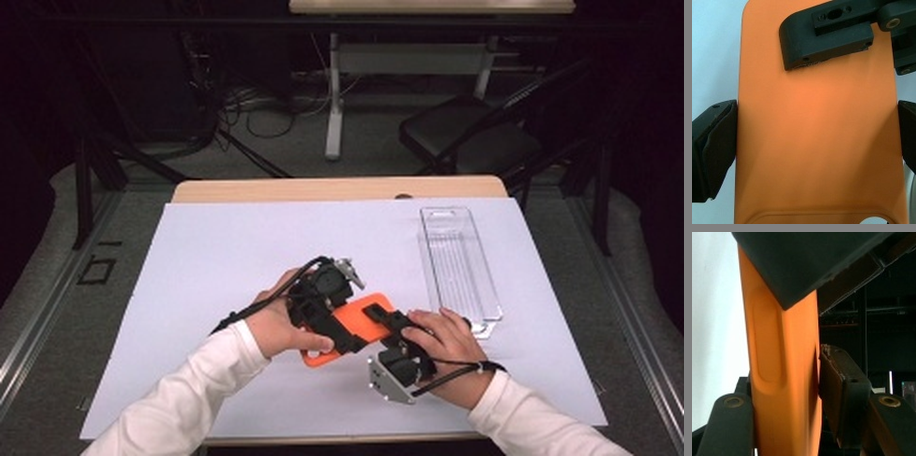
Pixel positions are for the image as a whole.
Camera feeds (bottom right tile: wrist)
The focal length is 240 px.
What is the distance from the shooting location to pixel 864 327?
118.6cm

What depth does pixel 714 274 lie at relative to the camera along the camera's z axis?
0.228 metres

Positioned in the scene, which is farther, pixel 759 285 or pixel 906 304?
pixel 906 304

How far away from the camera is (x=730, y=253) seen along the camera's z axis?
10.16 inches

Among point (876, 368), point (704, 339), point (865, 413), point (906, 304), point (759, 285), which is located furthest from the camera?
point (906, 304)

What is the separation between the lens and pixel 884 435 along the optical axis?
6.3 cm

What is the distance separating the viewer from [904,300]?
182.3 centimetres

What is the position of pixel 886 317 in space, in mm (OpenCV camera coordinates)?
(665, -217, 2025)

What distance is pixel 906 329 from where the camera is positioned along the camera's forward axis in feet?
6.269

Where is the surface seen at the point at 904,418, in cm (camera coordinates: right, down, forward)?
(2.7, 2.0, 6.7)

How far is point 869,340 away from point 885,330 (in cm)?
17.6

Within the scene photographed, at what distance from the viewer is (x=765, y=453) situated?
0.064 metres

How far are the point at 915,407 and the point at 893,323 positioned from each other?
71.0cm

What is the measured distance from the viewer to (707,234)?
220 millimetres

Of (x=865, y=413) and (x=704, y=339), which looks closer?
(x=865, y=413)

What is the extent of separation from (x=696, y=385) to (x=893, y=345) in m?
1.746

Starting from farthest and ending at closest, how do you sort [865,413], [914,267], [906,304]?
1. [906,304]
2. [914,267]
3. [865,413]

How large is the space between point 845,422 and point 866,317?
3.823 ft

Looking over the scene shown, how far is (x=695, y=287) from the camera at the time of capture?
0.661 ft

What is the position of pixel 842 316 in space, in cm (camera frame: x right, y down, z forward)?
(33.4, -24.4, 214.7)

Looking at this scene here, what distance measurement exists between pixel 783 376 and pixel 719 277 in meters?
0.211

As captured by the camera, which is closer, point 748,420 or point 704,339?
point 748,420

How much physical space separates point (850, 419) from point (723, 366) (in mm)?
186
